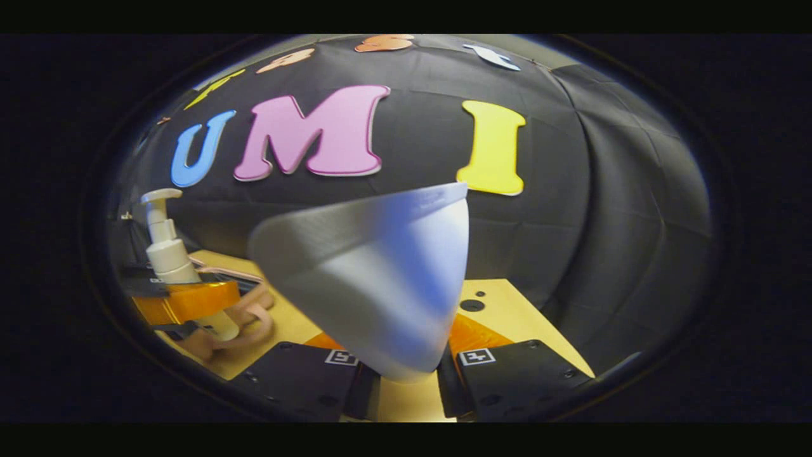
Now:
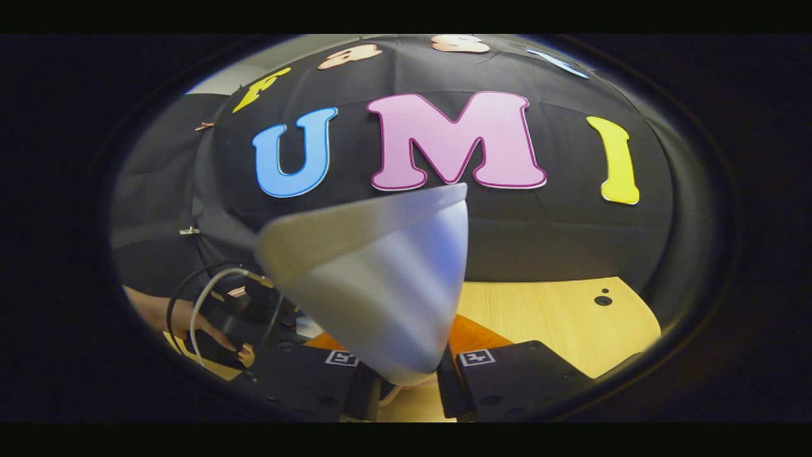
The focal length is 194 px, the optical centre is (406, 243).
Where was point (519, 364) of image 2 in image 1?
on the gripper
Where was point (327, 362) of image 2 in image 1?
on the gripper
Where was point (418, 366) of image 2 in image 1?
on the gripper
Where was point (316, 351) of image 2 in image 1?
on the gripper
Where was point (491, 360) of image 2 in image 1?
on the gripper
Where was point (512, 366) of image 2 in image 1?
on the gripper
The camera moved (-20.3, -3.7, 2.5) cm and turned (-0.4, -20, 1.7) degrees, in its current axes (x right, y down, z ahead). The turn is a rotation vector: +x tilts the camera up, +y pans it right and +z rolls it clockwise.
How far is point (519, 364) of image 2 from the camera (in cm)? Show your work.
Same point in image 1: it moves with the camera, so can't triangulate
Depth ~ 5.2 cm
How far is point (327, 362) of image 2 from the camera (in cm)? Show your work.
Same point in image 1: it moves with the camera, so can't triangulate
Depth ~ 6.0 cm
